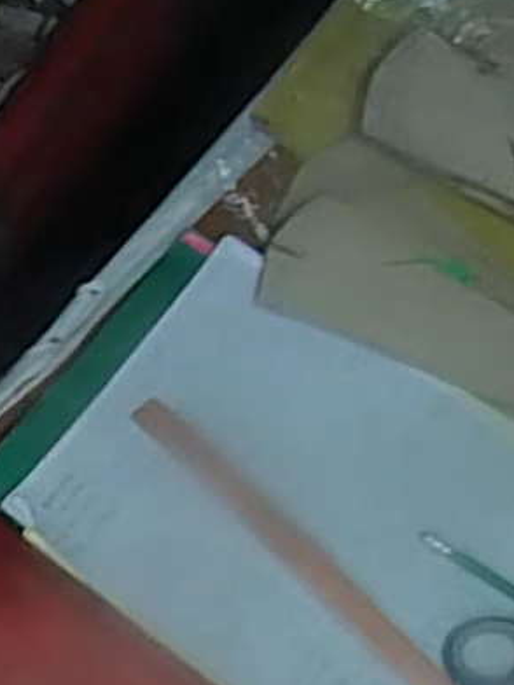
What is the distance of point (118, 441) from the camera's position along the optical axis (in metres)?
0.594

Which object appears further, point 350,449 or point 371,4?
point 371,4

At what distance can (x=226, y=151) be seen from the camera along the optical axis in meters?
0.691

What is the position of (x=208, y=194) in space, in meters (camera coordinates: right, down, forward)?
(-0.030, -0.091, 0.667)

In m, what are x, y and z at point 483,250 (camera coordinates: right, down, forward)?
(0.142, -0.057, 0.676)

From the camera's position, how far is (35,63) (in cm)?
135.2

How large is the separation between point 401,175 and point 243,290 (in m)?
0.140

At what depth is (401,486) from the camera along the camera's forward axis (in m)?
0.609

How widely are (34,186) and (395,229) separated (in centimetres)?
75.3

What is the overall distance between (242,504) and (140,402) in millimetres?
80

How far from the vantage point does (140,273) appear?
0.639 metres

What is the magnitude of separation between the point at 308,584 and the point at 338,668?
0.047 m

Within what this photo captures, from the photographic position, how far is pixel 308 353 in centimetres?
62.6

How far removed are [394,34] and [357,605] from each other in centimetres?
37.0

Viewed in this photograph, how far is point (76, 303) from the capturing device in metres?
0.632

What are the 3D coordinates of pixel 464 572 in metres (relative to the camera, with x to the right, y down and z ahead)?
(0.115, 0.128, 0.595)

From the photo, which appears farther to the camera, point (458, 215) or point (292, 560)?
point (458, 215)

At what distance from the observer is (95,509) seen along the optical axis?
1.885 ft

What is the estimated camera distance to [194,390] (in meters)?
0.612

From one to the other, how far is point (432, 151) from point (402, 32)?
8.3 cm

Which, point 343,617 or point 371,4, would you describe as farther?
point 371,4
